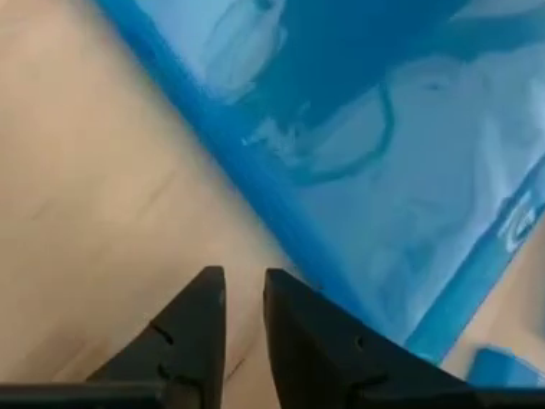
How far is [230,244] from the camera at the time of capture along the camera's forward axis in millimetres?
132

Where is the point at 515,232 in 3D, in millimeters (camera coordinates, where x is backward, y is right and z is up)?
(-175, 83, -10)

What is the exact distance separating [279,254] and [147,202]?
4.4 centimetres

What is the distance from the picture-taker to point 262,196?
0.125 metres

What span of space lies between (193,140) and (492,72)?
104mm

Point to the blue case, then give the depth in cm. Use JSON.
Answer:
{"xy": [390, 115], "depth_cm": 14.2}

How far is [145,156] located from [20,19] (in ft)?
0.141

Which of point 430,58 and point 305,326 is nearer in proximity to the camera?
point 305,326

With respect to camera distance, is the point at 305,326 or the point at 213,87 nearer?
the point at 305,326

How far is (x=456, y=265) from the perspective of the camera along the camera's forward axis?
159 millimetres

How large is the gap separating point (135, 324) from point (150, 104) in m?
0.057

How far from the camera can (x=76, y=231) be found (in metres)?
0.108

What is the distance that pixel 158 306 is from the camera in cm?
12.0

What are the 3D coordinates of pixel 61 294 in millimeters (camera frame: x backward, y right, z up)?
(-105, -51, -22)

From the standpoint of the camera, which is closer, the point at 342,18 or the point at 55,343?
the point at 55,343

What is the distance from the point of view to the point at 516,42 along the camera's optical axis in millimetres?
169

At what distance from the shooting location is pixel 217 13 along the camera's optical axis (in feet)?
0.375

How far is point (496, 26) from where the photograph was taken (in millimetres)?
164
